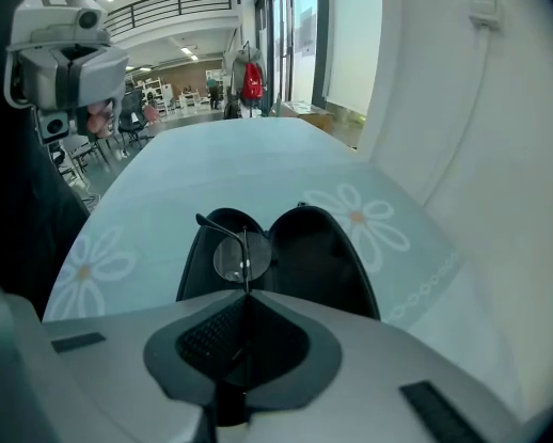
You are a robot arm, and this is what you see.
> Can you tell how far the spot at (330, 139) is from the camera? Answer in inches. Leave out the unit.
16.9
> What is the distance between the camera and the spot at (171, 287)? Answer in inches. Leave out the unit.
5.3
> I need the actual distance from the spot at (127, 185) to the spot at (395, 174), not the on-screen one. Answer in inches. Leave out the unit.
31.4
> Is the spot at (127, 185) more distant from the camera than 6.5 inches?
Yes
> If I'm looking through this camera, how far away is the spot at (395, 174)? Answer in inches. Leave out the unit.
20.6
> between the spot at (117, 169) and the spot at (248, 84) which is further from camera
spot at (248, 84)
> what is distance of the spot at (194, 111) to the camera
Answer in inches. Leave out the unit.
136.3
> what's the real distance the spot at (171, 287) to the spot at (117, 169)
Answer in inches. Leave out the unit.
103.8
